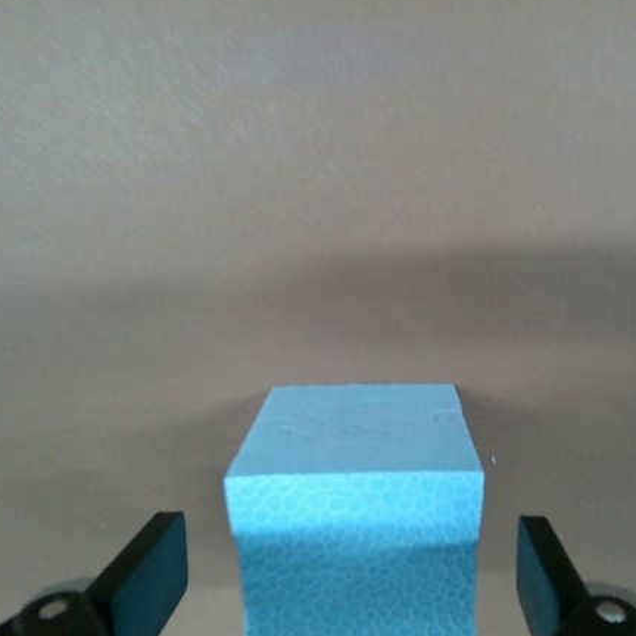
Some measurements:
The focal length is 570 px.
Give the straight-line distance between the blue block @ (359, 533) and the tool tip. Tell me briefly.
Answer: Distance is 34 mm.
